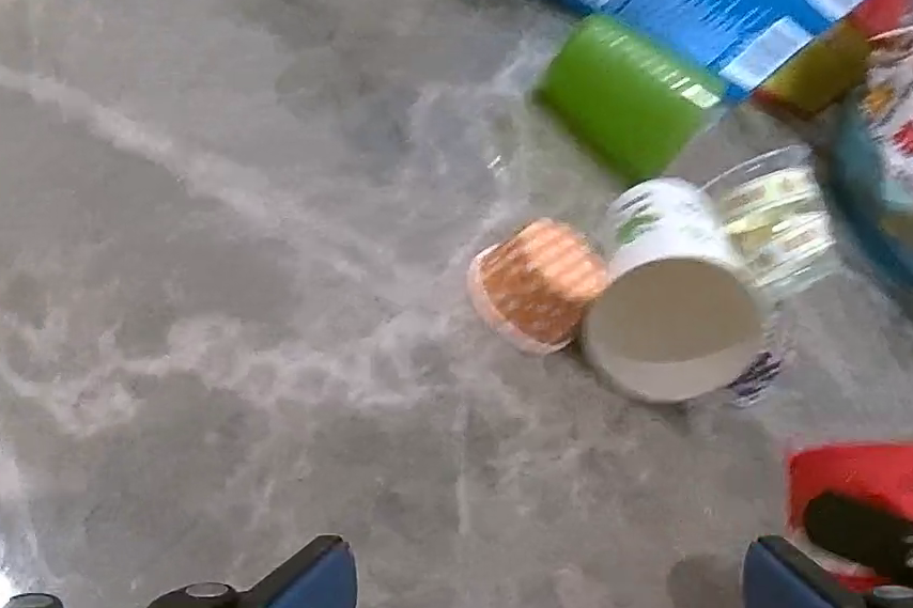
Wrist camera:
- If the orange dotted cup at column 534, row 282 were turned to face the white paper cup at column 676, row 321, would it be facing to the right or left in the photo?
- right
- If the image were flipped only top to bottom, which side of the orange dotted cup at column 534, row 282 would the white paper cup at column 676, row 321 be on, right or left?
- right
